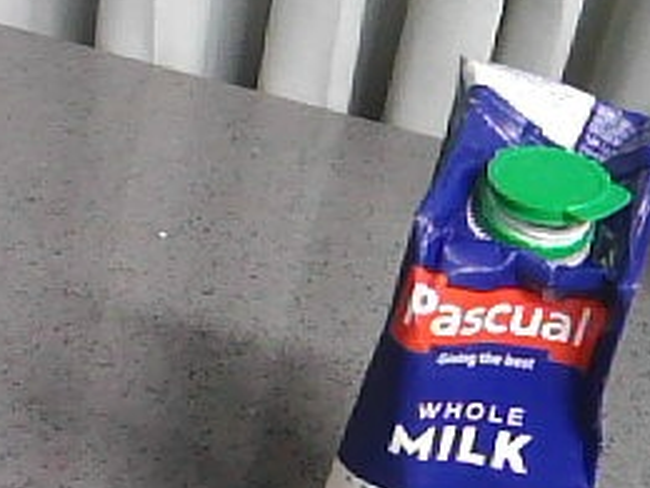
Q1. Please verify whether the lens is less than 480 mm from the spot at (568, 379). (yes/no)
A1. Yes

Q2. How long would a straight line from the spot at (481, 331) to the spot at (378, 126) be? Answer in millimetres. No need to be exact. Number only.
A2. 475

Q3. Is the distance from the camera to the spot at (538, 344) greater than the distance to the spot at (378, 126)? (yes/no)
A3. No

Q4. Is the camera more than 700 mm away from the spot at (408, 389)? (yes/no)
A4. No

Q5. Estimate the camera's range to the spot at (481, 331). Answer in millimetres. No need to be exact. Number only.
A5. 293

